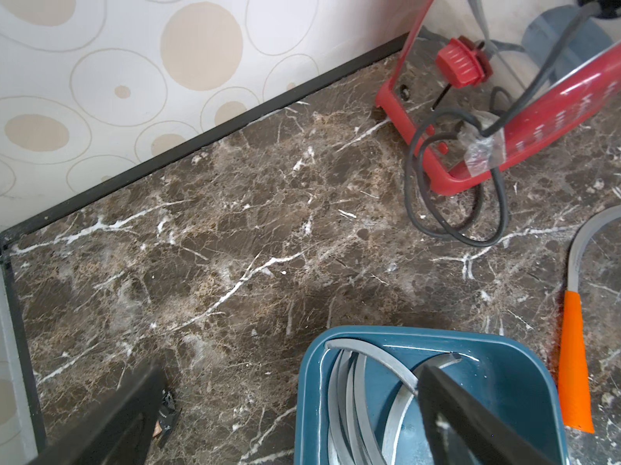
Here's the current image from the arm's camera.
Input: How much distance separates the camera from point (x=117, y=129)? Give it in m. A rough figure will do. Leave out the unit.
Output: 0.34
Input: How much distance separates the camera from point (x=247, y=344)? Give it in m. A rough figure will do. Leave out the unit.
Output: 0.33
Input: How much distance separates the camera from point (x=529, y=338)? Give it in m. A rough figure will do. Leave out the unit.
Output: 0.34
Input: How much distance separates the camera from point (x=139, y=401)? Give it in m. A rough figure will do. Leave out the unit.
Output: 0.08
